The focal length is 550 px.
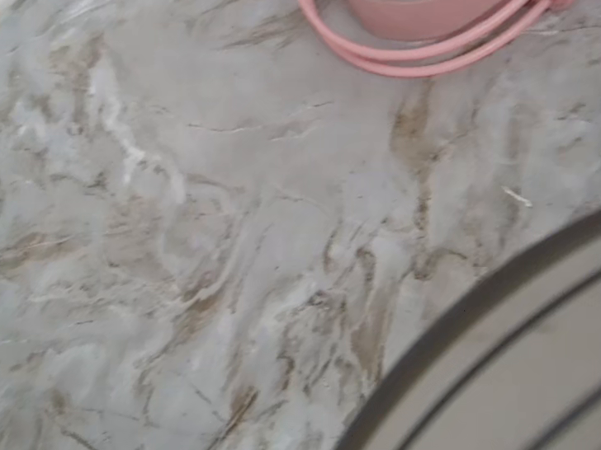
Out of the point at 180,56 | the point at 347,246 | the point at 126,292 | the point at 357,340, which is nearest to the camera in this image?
the point at 357,340

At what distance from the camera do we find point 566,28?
34.0 cm

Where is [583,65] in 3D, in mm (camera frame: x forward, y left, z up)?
(329, -166, 86)

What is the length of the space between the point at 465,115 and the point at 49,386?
0.992ft

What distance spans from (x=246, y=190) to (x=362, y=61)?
0.11 m

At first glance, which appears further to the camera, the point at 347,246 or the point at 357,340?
the point at 347,246

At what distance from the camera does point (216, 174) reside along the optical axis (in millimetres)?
369

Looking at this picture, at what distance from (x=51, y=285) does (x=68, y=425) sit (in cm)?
8.9

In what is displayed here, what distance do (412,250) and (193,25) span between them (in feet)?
0.76

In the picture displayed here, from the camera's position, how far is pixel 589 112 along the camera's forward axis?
0.32 m

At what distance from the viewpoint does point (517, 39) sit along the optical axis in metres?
0.35

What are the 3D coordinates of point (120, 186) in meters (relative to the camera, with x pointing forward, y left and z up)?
(0.385, 0.125, 0.024)

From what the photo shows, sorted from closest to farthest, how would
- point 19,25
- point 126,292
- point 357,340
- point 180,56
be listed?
point 357,340
point 126,292
point 180,56
point 19,25

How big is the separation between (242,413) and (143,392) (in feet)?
0.21

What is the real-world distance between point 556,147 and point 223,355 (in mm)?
222

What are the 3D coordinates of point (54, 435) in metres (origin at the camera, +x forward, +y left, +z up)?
(0.336, 0.152, -0.122)

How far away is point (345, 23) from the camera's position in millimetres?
383

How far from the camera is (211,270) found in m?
0.35

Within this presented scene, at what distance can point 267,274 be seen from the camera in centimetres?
33.5

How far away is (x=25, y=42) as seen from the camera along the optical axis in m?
0.46

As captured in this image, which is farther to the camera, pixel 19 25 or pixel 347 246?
pixel 19 25

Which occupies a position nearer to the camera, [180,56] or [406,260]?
[406,260]

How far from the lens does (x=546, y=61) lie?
33.6 centimetres
